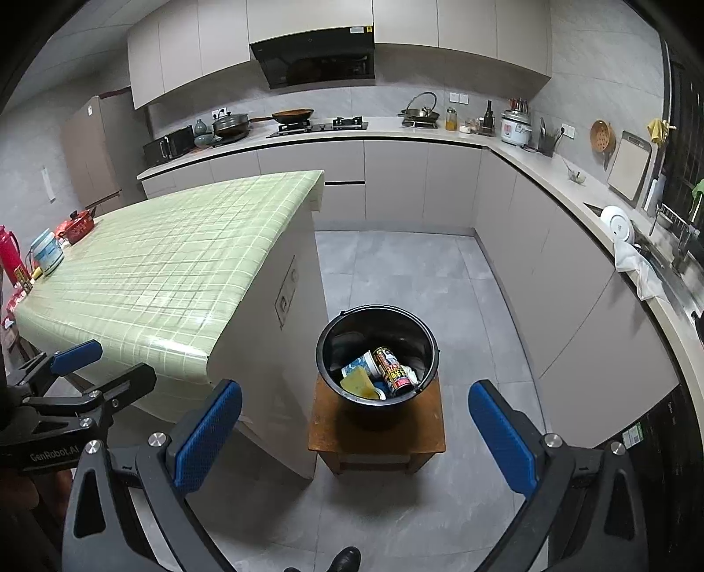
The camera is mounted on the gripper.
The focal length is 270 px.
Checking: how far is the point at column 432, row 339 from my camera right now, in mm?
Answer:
About 531 millimetres
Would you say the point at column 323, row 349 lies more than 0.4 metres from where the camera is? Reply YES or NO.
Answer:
YES
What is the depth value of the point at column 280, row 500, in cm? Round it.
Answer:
About 83 centimetres
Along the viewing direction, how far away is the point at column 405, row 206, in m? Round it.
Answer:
About 1.91 metres
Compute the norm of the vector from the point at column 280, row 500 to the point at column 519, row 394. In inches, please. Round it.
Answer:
About 46 inches
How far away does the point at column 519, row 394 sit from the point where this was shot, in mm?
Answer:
About 1085 millimetres
